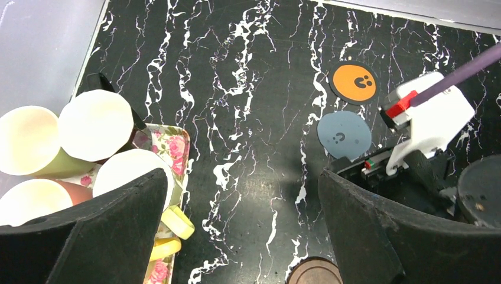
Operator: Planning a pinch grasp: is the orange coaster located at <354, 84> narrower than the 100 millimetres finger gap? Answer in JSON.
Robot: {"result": true}
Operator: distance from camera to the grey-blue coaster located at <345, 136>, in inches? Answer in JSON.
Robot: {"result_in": 16}
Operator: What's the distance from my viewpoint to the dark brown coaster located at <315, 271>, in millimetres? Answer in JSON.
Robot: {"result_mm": 360}
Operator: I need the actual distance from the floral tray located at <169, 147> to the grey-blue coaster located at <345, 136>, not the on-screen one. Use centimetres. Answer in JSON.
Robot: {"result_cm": 28}
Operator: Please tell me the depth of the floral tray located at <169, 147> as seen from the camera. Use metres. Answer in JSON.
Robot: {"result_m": 0.39}
